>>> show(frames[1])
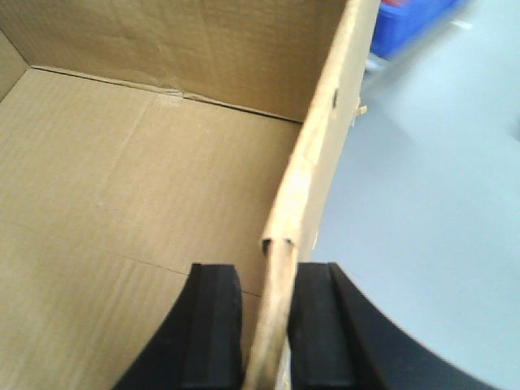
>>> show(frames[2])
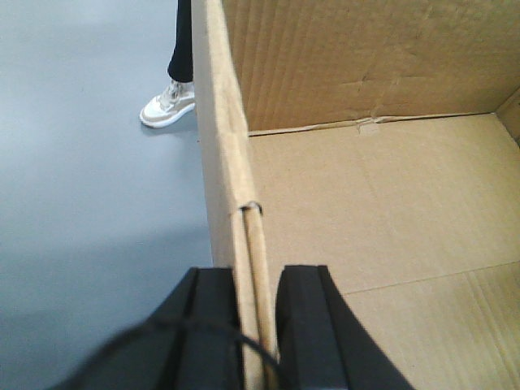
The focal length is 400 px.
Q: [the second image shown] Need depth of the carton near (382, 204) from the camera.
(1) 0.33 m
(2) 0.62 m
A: (1) 0.33 m
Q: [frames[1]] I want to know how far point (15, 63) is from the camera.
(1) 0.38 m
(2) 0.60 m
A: (1) 0.38 m
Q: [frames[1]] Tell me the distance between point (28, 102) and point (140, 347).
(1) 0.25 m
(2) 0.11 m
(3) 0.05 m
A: (1) 0.25 m
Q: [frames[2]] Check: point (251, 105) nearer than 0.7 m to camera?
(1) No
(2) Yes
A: (2) Yes
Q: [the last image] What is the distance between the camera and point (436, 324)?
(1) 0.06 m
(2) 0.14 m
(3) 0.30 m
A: (3) 0.30 m
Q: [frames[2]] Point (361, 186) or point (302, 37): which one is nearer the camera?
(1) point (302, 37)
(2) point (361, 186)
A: (1) point (302, 37)
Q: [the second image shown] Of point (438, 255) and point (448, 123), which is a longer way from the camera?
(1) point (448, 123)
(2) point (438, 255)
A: (1) point (448, 123)
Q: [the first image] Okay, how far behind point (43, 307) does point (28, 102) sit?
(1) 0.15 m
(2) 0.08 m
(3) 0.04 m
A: (2) 0.08 m
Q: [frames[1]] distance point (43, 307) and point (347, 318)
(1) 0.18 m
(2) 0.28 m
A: (2) 0.28 m
